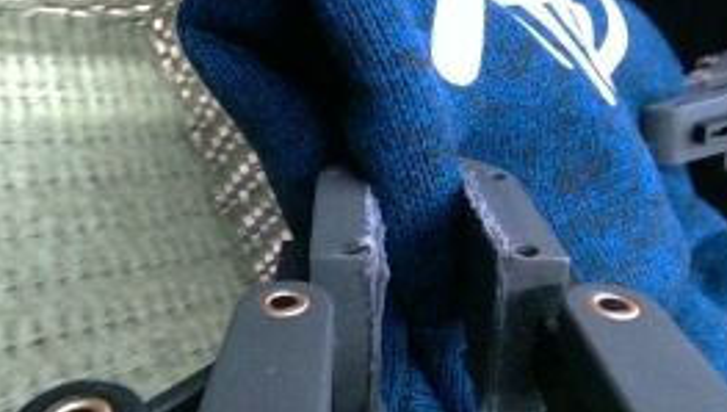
Please report the distance between the lens and point x=396, y=291. Answer in inches.
4.1 inches.

What's the z-distance of point x=410, y=222 from the camera? Answer in inches.
3.9 inches.

which is deeper the blue knit seen at x=410, y=117 or point x=725, y=62
Don't guess: give "missing" if it isn't shown.
Point x=725, y=62.

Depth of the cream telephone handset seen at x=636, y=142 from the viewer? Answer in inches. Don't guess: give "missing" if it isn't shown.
missing

